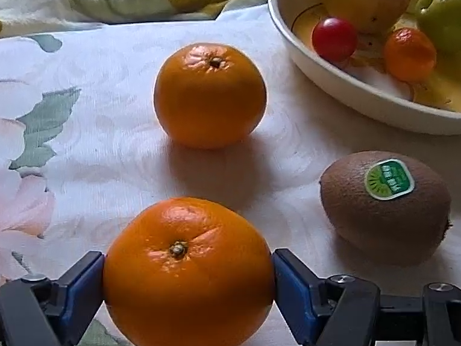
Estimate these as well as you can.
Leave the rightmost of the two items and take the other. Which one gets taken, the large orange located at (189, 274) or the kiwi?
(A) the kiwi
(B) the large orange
B
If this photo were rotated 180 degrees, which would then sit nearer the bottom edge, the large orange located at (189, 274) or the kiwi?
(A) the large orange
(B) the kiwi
B
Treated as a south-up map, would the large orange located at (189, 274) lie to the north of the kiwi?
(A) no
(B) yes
B
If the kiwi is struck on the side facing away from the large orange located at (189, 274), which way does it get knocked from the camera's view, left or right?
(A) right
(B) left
B
